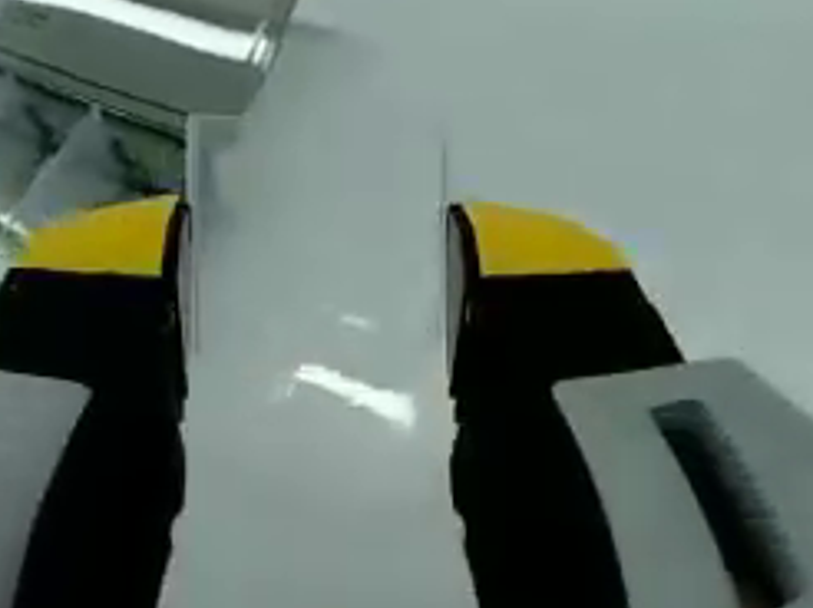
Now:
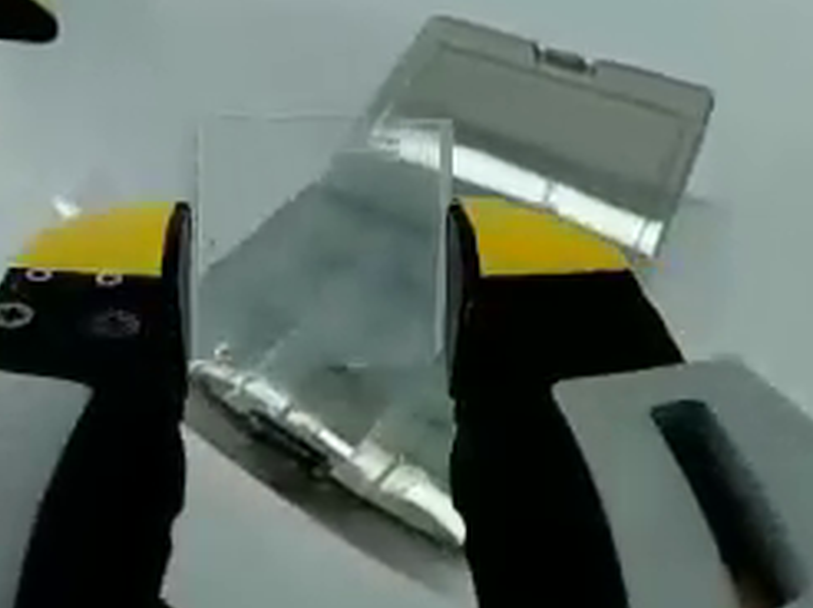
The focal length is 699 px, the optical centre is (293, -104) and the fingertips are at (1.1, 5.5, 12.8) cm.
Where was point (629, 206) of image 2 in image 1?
[241, 29]
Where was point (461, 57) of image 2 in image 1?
out of view
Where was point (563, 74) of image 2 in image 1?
out of view
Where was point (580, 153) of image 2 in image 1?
out of view
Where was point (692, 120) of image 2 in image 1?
out of view
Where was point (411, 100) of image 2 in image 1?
out of view
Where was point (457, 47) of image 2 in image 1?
out of view
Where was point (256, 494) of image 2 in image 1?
out of view
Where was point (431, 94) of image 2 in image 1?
out of view
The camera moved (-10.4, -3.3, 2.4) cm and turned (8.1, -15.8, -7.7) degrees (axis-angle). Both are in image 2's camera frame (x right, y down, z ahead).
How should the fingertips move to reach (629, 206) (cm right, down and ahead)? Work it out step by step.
In image 1: (241, 29)
Lens distortion: too large to triangulate
Depth by eye ~ 25.8 cm
Right of the camera ~ 14.7 cm
Down from the camera ~ 13.5 cm
From the fingertips = (right, down, depth) - fingertips = (14.7, 13.5, 25.8) - (1.1, 5.5, 12.8) = (13.6, 8.0, 13.0) cm
If I closed now, would that point be between the fingertips? no
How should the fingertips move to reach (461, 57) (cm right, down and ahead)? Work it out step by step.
In image 1: out of view, so can't triangulate
Depth by eye ~ 36.0 cm
Right of the camera ~ 9.0 cm
Down from the camera ~ 8.6 cm
From the fingertips = (right, down, depth) - fingertips = (9.0, 8.6, 36.0) - (1.1, 5.5, 12.8) = (7.9, 3.1, 23.2) cm
If I closed now, would that point be between the fingertips? no
